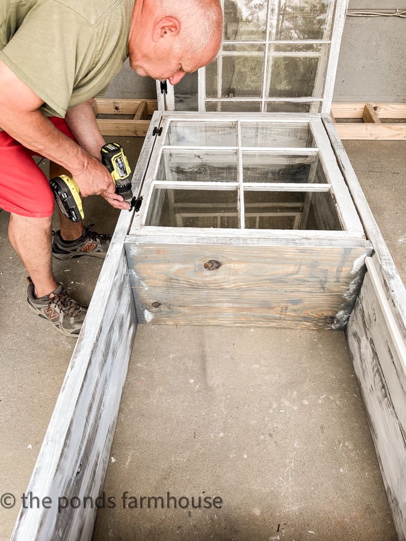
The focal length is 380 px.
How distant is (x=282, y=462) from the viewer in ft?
3.77

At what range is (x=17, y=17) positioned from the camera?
976 millimetres

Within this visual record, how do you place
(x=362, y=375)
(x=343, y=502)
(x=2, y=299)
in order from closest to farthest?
1. (x=343, y=502)
2. (x=362, y=375)
3. (x=2, y=299)

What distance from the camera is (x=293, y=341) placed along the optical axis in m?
1.48

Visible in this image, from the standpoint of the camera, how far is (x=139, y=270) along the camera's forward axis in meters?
1.33

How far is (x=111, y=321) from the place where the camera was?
45.4 inches

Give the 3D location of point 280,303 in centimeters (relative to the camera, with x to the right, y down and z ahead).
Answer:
(29, 12, 141)

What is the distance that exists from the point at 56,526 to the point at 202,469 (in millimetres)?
474

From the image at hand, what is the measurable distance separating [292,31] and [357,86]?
1.41 m

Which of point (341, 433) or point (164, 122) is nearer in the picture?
point (341, 433)

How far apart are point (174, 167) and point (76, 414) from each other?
121 centimetres

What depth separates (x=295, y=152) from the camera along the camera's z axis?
1703mm

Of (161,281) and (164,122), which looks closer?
(161,281)

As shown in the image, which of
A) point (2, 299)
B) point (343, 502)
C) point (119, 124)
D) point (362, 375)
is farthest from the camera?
point (119, 124)

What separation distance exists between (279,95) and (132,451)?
6.16ft

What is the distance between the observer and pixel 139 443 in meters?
1.20

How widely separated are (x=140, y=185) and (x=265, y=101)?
1030mm

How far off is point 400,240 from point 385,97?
1.78 meters

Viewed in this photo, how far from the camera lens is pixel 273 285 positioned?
1.35 meters

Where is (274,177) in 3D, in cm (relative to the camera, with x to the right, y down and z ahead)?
(32, -42, 172)

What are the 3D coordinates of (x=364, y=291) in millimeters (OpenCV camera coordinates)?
(539, 71, 1283)

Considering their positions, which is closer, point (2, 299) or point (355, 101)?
point (2, 299)

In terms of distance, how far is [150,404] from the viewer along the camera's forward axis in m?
1.30
